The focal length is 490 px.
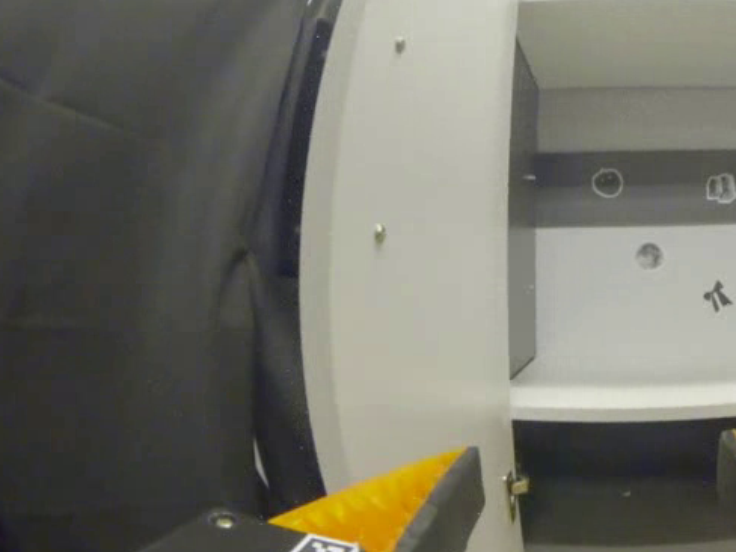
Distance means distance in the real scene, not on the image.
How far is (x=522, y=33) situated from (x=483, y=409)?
0.465 m

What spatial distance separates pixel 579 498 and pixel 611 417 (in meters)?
0.197

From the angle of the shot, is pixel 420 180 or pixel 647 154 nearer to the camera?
pixel 420 180

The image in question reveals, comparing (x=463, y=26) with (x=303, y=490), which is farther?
(x=303, y=490)

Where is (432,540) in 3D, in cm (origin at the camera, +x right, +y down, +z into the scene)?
(0.8, 7.9, 11.0)

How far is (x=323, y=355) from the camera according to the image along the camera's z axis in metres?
0.171

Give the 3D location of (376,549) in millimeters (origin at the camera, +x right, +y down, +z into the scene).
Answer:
(-7, 76, 103)

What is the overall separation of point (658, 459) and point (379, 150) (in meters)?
0.584

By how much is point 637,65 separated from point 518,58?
0.178m

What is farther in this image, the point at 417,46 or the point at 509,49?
the point at 509,49

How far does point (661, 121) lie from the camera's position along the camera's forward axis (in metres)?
0.539

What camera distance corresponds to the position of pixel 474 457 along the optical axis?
0.154 m

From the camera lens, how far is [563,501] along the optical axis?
46.8 centimetres

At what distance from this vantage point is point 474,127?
0.315m

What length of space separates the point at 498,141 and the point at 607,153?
1.004 ft

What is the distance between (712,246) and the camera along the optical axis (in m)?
0.513

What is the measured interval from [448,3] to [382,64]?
0.105m

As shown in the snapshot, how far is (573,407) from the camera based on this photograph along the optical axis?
371 millimetres

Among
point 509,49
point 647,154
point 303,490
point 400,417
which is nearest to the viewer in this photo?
point 400,417

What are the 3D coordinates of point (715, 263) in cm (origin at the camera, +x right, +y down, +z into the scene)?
(44.9, -0.7, 51.2)

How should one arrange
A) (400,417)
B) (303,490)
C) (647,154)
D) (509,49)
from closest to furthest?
(400,417) → (509,49) → (647,154) → (303,490)

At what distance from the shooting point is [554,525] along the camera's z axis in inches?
16.47

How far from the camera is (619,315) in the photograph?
0.575m
